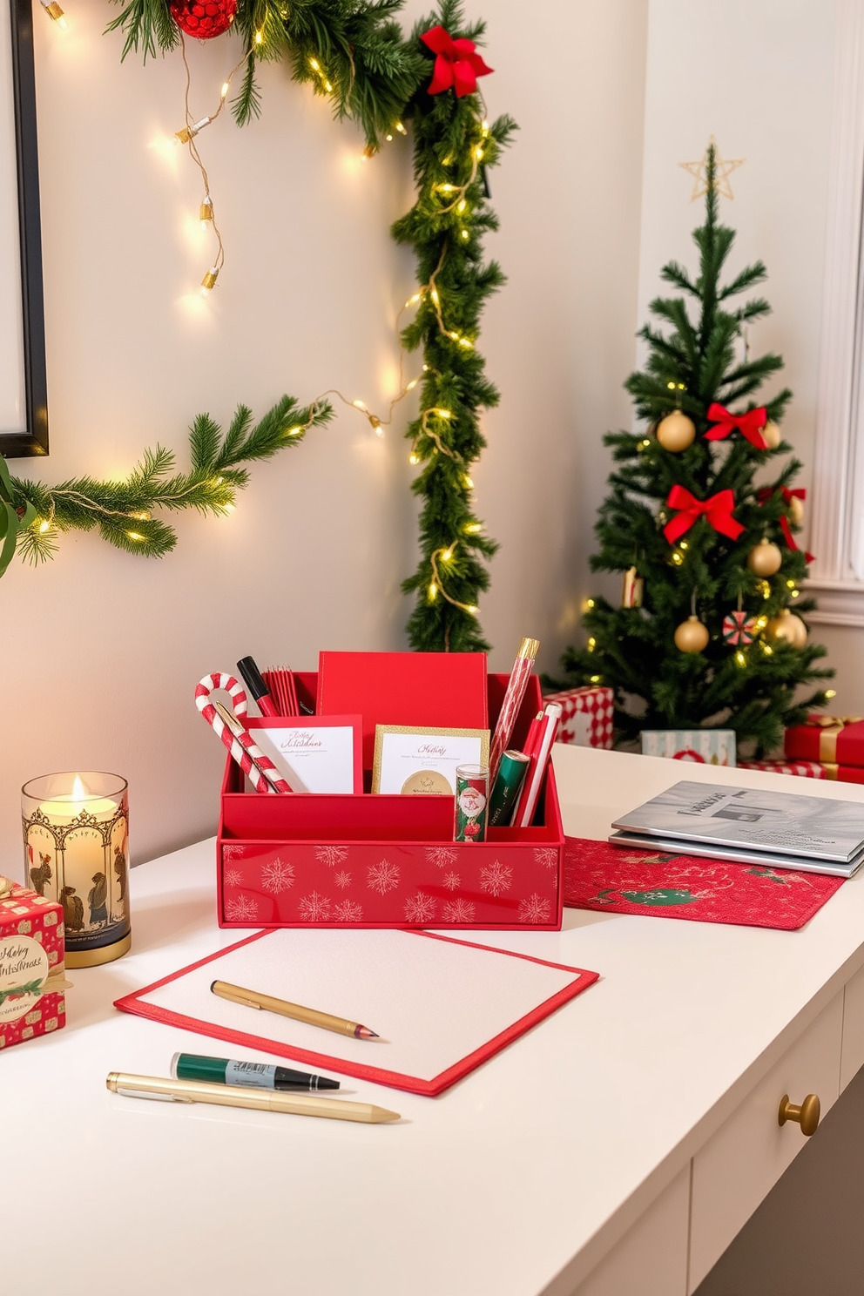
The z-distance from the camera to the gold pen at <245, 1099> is 0.84 metres.
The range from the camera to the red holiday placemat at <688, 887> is 1.09 metres.
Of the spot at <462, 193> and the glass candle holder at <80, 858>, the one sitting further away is the spot at <462, 193>.
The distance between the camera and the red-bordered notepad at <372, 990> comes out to 0.95 metres.
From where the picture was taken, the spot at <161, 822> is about 1.22 metres away.
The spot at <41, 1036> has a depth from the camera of 0.91 metres.
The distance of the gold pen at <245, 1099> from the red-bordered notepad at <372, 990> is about 0.12 metres.
